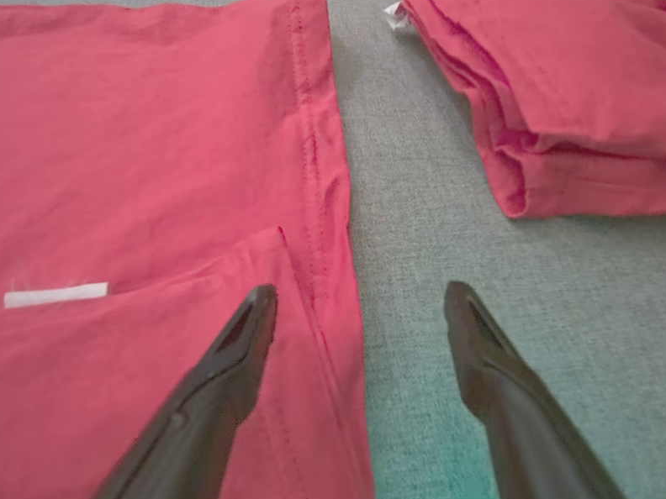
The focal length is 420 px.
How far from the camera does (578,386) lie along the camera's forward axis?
0.116m

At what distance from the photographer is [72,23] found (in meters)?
0.210

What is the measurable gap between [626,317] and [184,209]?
5.98 inches

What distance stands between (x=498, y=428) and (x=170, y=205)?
123 millimetres

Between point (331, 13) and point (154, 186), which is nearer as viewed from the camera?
point (154, 186)

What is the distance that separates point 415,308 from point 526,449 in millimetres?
67

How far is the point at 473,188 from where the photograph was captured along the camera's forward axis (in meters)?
0.156

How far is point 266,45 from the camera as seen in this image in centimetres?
18.5

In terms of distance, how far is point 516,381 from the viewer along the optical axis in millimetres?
72

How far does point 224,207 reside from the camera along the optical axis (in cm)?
14.6

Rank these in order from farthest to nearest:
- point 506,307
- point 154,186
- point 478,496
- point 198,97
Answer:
point 198,97, point 154,186, point 506,307, point 478,496

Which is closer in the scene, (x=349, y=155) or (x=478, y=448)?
(x=478, y=448)

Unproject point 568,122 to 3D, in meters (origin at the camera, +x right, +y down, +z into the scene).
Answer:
(0.075, -0.041, 0.129)

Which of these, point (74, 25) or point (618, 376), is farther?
point (74, 25)

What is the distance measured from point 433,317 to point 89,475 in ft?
0.319

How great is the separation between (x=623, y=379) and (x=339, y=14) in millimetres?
218

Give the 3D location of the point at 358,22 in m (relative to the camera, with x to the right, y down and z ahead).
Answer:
(0.014, -0.122, 0.224)

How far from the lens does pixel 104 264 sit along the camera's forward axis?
133 mm

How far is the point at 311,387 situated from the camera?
10.3 cm

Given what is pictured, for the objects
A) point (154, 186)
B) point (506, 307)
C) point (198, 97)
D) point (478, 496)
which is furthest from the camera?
point (198, 97)

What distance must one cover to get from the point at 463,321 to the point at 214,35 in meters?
0.190

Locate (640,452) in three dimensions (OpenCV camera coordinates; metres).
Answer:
(0.085, 0.056, 0.107)

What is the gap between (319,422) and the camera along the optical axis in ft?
0.324
